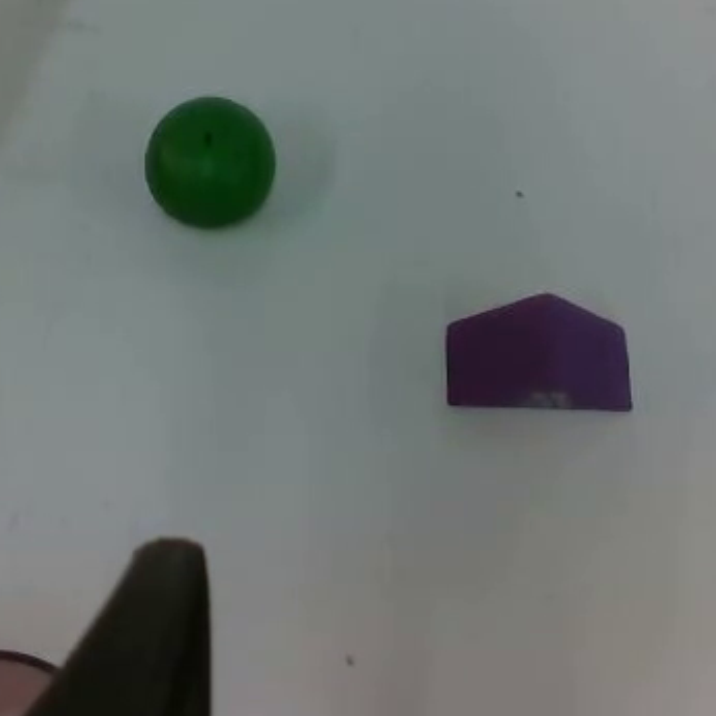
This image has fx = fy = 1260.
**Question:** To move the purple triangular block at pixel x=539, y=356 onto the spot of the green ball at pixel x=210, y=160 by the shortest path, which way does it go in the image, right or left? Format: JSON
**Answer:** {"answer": "left"}

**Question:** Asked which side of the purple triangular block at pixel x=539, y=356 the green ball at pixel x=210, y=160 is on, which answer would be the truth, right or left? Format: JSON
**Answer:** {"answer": "left"}

